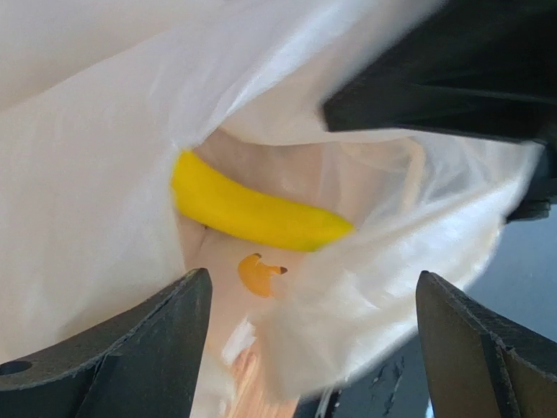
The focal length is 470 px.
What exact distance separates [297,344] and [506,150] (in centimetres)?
11.3

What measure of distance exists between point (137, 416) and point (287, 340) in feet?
0.255

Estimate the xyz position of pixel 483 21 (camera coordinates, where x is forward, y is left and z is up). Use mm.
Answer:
(122, -55, 50)

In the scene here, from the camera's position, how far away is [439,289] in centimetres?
12.2

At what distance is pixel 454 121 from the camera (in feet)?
0.553

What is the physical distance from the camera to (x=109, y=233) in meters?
0.143

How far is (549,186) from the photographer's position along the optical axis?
0.383 meters

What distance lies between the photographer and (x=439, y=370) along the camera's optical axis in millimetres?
117

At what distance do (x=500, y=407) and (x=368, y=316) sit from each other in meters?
0.088

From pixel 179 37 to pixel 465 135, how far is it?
0.343 feet

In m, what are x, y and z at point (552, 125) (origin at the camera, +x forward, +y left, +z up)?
(0.152, -0.093, 0.029)

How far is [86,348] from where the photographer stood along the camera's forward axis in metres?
0.086

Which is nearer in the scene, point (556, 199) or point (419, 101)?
point (419, 101)

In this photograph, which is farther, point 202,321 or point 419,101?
point 419,101

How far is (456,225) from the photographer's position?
0.175 meters

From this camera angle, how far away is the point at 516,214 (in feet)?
1.354

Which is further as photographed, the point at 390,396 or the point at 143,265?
the point at 390,396
